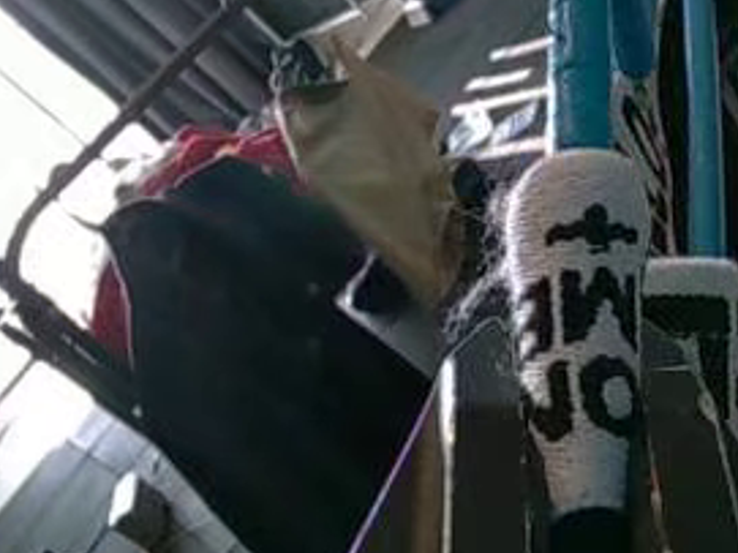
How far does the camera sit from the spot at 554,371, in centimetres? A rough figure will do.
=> ~8 centimetres
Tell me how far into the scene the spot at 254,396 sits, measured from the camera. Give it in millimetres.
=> ~979 millimetres
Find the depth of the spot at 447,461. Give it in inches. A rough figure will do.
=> ~3 inches
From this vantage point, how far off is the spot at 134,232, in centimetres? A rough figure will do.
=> ~101 centimetres
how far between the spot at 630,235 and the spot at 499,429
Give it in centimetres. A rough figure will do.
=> ~2 centimetres
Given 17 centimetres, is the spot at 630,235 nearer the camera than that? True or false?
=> true
